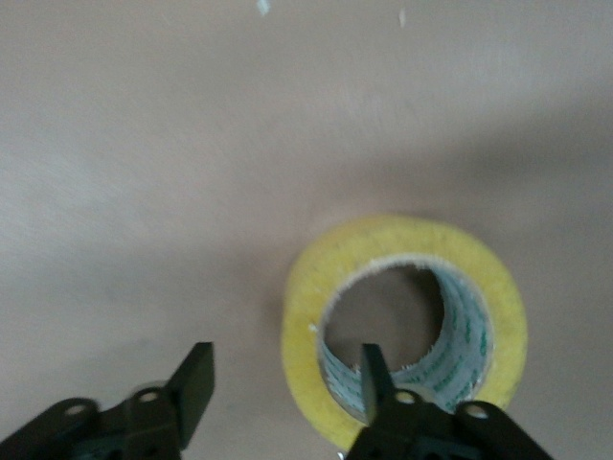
delta to the tape at <401, 241> (gripper frame) (mm):
47 right, 61 up, 10 back
